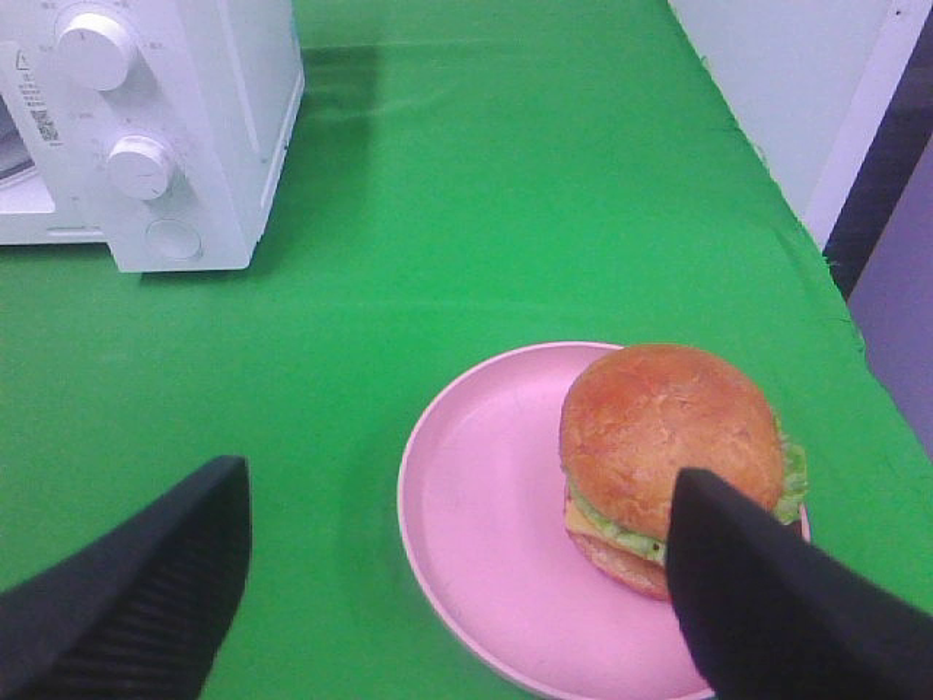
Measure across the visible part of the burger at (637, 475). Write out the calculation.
Physical span ≈ 11.2 cm
Edges: (564, 518), (767, 401)
Apparent span = √((767 - 564)² + (518 - 401)²) = 234 px
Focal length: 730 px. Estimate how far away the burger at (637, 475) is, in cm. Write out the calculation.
Depth = focal length · physical span / apparent span = 730 · 11.2 / 234 = 34.9 cm
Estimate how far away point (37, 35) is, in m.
0.407
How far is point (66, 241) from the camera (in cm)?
52.0
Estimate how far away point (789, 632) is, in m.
0.086
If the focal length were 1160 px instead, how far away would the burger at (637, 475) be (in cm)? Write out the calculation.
Depth = focal length · physical span / apparent span = 1160 · 11.2 / 234 = 55.5 cm
